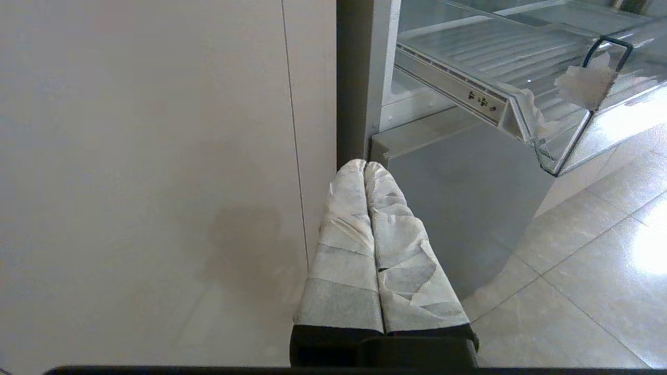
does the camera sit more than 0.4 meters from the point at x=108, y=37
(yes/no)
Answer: No
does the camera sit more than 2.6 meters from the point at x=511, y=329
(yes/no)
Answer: No
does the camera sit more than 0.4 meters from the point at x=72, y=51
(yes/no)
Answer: No
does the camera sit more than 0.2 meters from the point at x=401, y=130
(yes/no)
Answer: Yes
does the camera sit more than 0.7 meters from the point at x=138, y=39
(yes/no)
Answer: No
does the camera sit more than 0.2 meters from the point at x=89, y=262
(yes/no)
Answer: Yes
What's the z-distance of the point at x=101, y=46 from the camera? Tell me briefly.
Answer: 0.271 meters from the camera.
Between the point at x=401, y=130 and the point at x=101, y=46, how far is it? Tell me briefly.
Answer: Looks like 0.378 meters.
